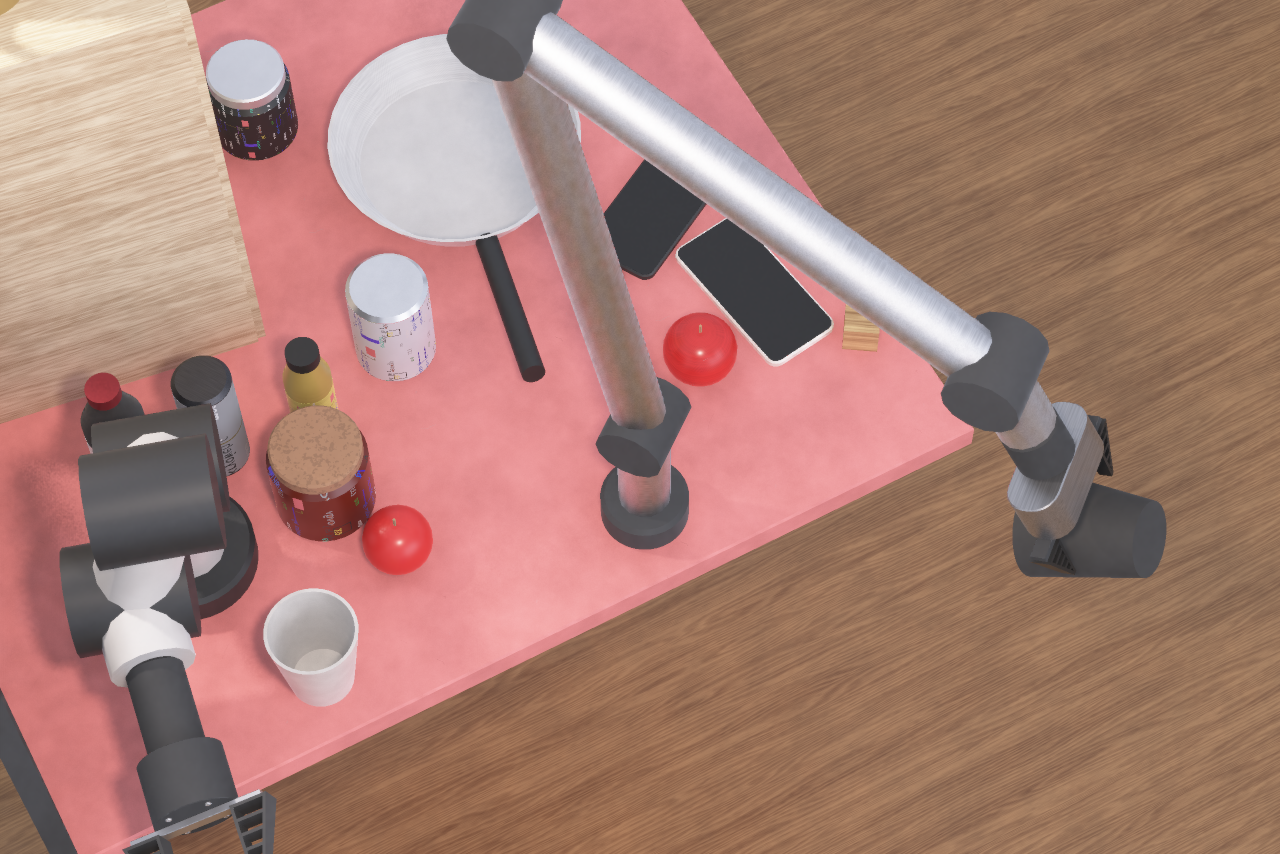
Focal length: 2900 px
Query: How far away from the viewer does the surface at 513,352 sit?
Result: 8.5 ft.
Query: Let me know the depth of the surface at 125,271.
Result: 8.2 ft.
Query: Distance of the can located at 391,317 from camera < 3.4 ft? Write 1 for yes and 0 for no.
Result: 0
